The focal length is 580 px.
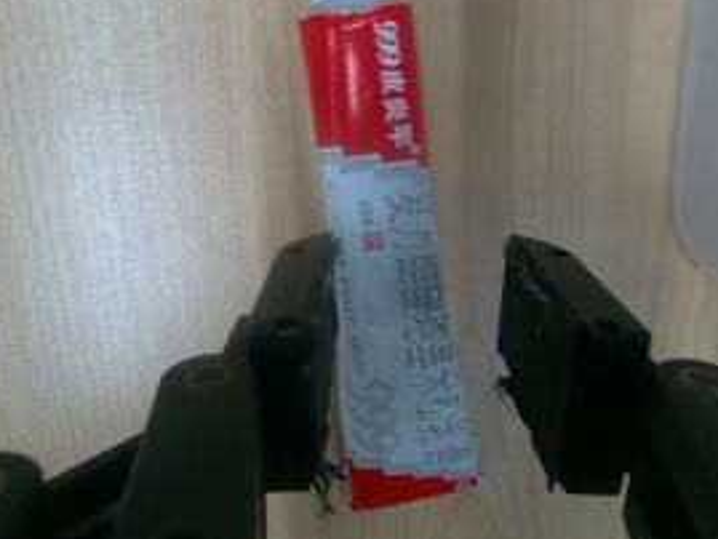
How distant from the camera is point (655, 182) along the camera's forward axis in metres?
0.135

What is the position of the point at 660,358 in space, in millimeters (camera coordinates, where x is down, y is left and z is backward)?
(23, -77, -148)

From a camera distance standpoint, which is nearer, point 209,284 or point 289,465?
point 289,465

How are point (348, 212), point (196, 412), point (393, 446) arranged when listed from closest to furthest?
point (196, 412), point (348, 212), point (393, 446)

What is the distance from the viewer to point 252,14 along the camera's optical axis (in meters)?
0.116

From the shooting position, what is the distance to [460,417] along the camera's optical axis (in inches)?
4.26

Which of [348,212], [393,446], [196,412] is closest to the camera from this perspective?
[196,412]

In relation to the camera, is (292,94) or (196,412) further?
(292,94)

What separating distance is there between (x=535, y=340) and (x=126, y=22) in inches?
3.82

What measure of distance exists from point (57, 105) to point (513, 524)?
0.490 feet

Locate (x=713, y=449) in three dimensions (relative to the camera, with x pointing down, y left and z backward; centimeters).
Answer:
(1.8, -3.6, -5.9)

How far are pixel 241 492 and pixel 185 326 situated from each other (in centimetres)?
8.2

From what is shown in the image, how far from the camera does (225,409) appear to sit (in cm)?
6.6

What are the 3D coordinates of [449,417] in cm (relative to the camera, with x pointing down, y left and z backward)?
(2.7, -1.7, -10.8)

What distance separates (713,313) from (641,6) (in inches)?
3.05

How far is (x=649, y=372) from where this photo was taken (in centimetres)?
7.4

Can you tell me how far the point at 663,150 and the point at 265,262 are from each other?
95 millimetres

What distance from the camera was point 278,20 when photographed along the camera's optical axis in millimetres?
116

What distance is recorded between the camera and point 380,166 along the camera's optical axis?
0.088 meters

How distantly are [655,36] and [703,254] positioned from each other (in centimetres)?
5.4

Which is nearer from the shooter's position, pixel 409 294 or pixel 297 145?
pixel 409 294

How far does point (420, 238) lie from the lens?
0.092 m

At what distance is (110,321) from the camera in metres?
0.128
